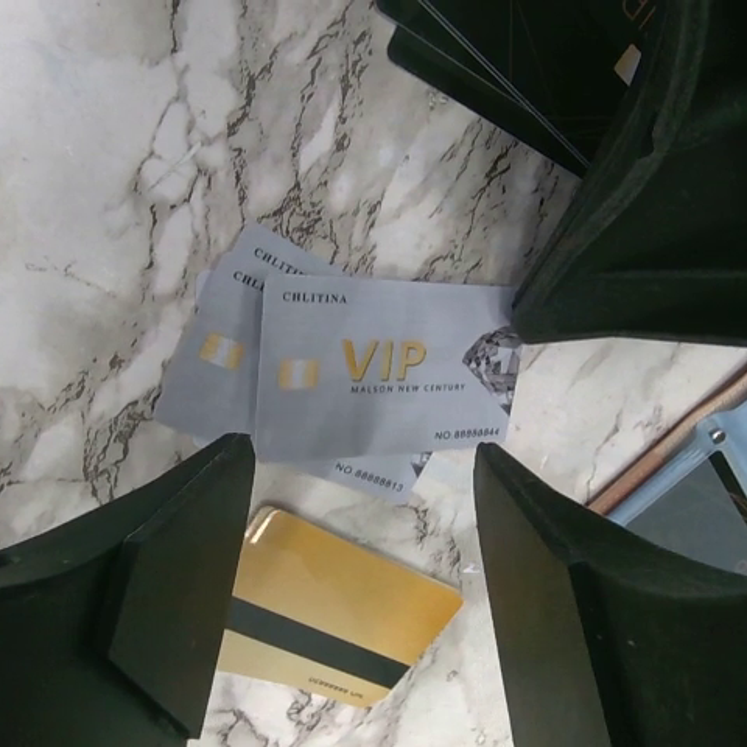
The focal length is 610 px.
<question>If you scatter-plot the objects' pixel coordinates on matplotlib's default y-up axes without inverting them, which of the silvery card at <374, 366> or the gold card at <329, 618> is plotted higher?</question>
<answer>The gold card.</answer>
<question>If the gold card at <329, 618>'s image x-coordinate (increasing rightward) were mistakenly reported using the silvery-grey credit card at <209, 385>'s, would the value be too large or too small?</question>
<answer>Too small.</answer>
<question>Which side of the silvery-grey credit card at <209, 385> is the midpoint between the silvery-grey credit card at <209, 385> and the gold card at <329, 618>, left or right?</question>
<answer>Right.</answer>
